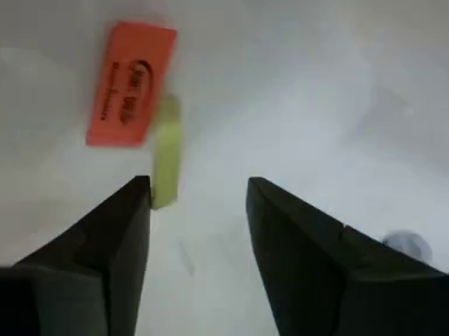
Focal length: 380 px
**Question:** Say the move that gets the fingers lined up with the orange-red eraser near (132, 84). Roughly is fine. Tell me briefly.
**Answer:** Move 2 centimetres left and 3 centimetres up.

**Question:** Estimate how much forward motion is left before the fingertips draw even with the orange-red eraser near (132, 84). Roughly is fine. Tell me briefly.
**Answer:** That'd be 3 centimetres.

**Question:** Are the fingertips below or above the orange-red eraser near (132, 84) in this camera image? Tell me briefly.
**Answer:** The fingertips appear below the orange-red eraser near (132, 84) in the camera image.

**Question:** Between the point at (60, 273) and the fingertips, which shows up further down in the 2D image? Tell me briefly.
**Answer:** In the 2D image, the point at (60, 273) appears further down.

